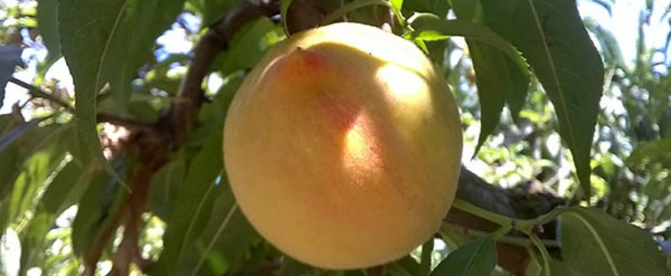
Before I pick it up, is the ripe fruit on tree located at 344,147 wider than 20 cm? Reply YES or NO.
NO
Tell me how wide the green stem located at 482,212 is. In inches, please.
~0.1 in
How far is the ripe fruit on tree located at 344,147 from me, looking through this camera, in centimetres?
~39.8 cm
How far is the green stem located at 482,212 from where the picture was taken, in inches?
~18.3 in
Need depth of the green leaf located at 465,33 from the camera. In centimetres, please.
~45.5 cm
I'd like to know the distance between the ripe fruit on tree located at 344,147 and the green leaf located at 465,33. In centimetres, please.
~7.9 cm
